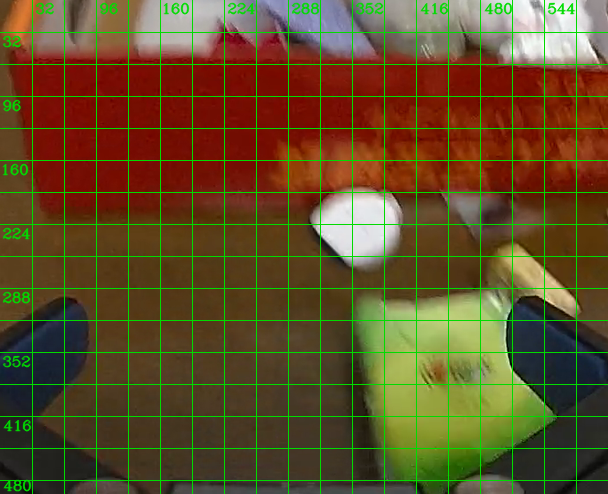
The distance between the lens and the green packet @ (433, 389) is eighteen centimetres.
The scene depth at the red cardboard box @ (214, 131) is twenty-one centimetres.
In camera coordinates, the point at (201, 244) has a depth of twenty-three centimetres.
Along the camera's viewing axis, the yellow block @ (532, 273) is twenty-one centimetres out.
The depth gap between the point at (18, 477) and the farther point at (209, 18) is twenty centimetres.
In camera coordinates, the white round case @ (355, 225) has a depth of twenty-three centimetres.
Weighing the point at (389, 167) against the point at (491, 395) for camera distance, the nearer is the point at (491, 395).
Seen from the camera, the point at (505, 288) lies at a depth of twenty-one centimetres.
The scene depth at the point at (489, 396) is seventeen centimetres.
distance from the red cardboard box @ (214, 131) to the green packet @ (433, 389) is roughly eleven centimetres
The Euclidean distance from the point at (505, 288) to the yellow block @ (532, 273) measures one centimetre.
